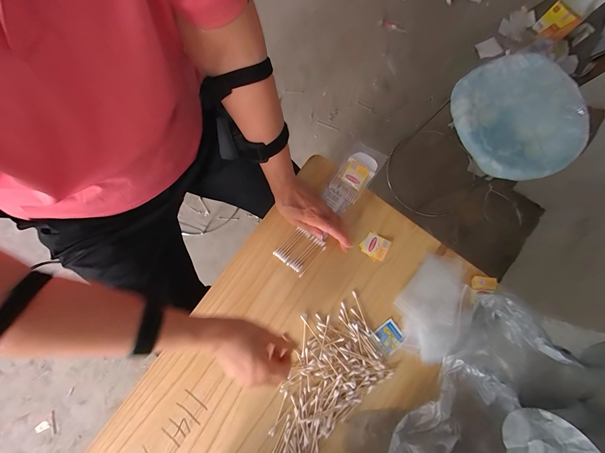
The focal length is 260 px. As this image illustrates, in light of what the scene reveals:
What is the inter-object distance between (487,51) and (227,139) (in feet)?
3.932

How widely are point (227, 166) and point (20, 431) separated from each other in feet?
3.601

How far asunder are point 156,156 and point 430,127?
1.041 m

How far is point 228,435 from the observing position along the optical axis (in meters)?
0.426

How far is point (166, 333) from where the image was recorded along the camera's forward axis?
28.9 cm

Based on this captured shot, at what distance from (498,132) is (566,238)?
67.0 cm

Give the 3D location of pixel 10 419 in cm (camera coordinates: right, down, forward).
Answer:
(-90.0, 59.4, 80.6)

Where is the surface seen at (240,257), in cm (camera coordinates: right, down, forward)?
(-10.9, 5.5, 46.1)

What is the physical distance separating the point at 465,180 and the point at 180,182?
1.007 metres

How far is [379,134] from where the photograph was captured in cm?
100.2

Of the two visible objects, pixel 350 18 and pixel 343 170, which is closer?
pixel 343 170

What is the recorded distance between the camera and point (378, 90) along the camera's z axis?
3.344ft

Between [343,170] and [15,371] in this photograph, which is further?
[15,371]

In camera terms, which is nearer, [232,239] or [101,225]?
[101,225]

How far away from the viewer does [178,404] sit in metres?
0.423

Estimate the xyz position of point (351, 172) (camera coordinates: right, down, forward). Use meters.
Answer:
(0.090, -0.099, 0.482)

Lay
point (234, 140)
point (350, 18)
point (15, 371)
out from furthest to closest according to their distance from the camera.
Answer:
point (350, 18), point (15, 371), point (234, 140)

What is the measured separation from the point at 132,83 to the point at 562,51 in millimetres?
1476

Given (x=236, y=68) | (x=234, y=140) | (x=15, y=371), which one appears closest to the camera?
(x=236, y=68)

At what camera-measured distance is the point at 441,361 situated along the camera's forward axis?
43.5cm

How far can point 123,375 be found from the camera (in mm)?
849

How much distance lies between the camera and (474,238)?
113.1 cm

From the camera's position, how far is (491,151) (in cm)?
58.8
